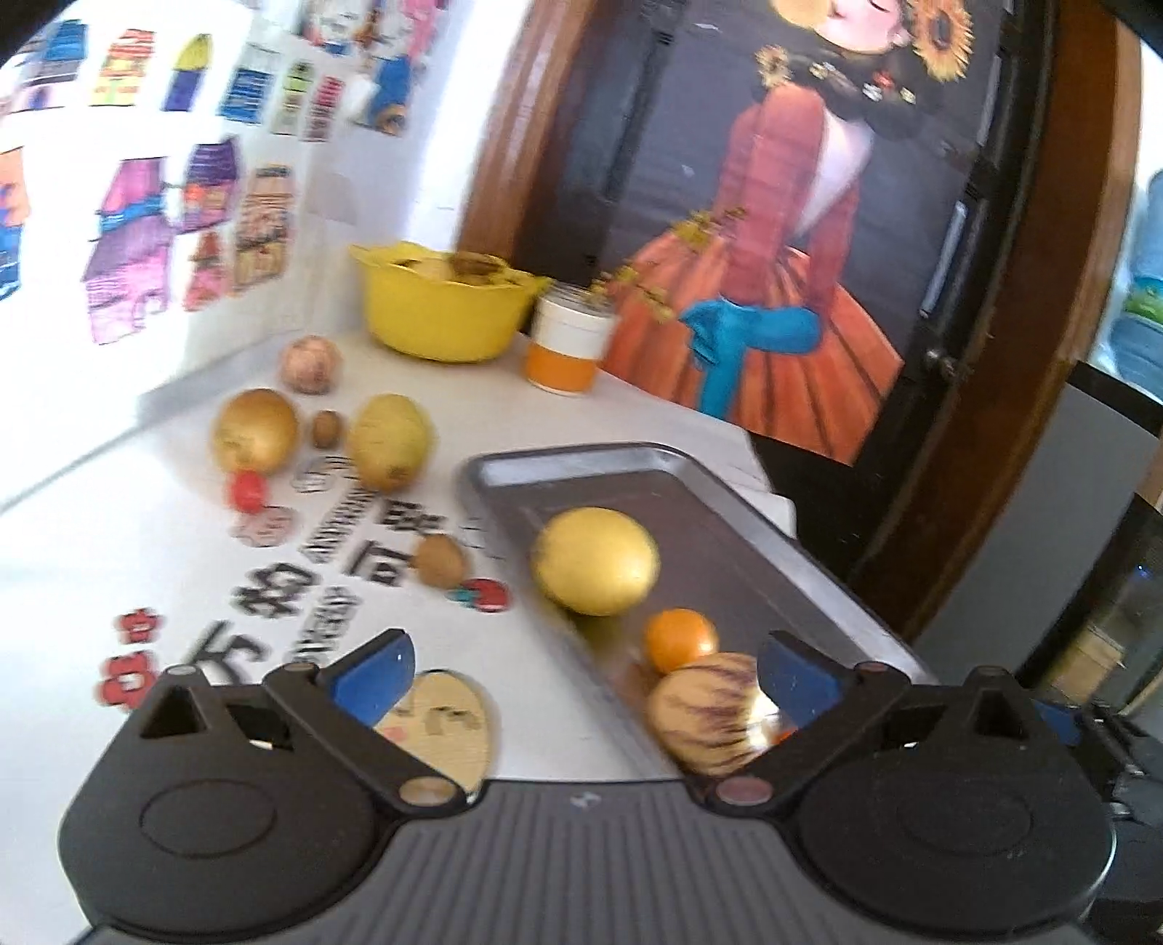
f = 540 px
To drag the kiwi away from the cherry tomato at (248, 491), should I pull it rightward in the picture? -> yes
To line the kiwi up horizontally with the cherry tomato at (248, 491) in the image, which way should it not slide, left or right? -> right
